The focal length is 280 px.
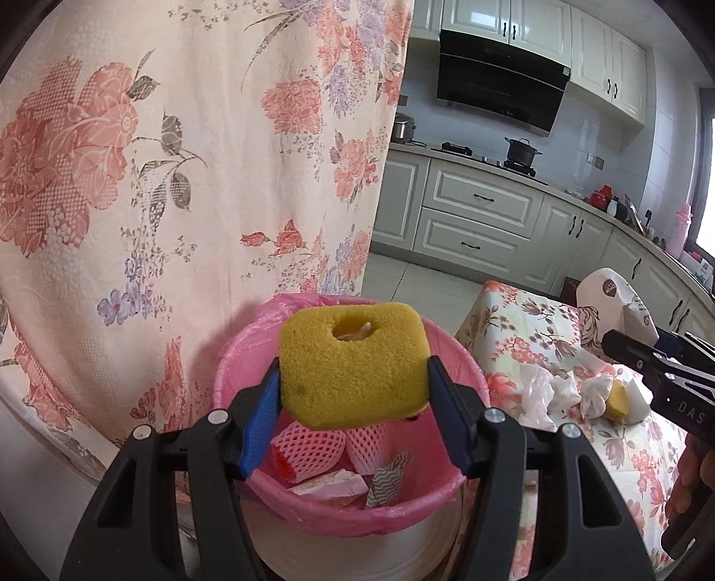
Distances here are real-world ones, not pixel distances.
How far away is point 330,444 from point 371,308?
0.258 meters

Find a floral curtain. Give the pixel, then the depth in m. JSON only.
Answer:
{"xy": [178, 178], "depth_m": 0.161}

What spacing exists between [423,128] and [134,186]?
2195 mm

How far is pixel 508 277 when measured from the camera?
5.477 feet

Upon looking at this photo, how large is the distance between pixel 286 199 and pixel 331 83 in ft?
0.563

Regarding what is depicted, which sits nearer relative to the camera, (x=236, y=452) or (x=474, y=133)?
(x=236, y=452)

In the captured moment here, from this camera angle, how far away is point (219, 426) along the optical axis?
6.6cm

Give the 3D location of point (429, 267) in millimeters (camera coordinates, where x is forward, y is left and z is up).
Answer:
(1862, -491, 158)

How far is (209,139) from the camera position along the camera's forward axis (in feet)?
0.567

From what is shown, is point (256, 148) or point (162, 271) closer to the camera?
point (162, 271)

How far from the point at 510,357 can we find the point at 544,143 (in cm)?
207.1

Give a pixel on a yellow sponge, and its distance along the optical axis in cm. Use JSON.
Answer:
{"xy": [354, 362], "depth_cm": 11.1}

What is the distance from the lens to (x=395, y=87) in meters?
0.471

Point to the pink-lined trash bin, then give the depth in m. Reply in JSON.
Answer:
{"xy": [457, 482], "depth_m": 0.146}

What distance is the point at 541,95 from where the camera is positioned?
1226mm

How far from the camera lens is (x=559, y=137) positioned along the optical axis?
1.456 meters

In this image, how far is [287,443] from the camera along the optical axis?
28.8cm

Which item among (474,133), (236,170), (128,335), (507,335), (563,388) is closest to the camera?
(128,335)

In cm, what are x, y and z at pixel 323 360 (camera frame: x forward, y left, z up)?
(11.1, 1.4, -2.9)

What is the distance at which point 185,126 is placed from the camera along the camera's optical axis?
0.480 ft
